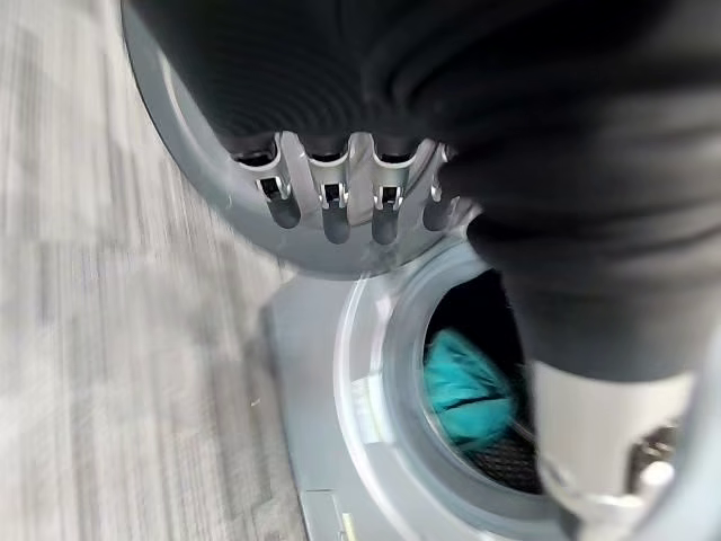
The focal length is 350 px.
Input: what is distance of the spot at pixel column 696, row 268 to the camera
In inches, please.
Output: 2.2 inches
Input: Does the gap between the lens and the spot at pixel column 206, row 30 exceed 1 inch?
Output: yes
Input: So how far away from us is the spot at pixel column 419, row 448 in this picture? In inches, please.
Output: 18.4 inches
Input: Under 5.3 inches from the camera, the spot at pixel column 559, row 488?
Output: yes
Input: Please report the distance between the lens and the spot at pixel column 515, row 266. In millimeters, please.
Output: 67 millimeters
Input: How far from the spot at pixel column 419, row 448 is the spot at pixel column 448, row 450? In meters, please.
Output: 0.039 meters
